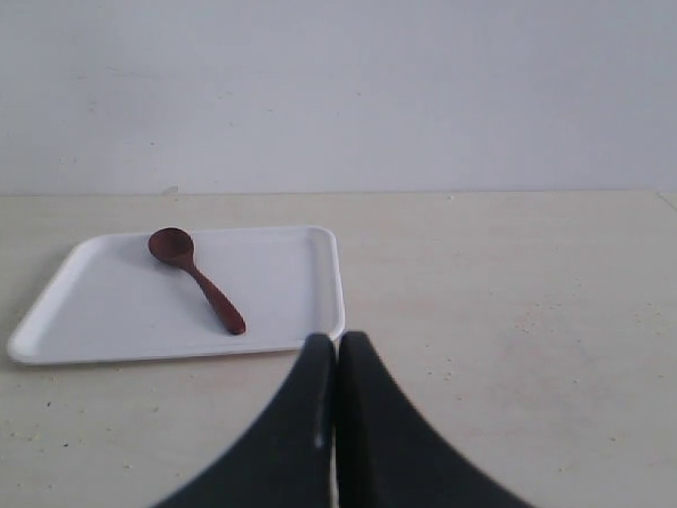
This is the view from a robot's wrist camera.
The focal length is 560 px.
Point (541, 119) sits 25.4 inches from the camera.
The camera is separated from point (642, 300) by 19.4 inches.
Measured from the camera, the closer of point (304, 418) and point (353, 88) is point (304, 418).
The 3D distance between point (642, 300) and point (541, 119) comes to 9.8 inches.
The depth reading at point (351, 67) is 24.2 inches.
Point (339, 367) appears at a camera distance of 4.0 inches.
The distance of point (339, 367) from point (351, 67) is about 22.2 inches.
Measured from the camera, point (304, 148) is 26.2 inches away.
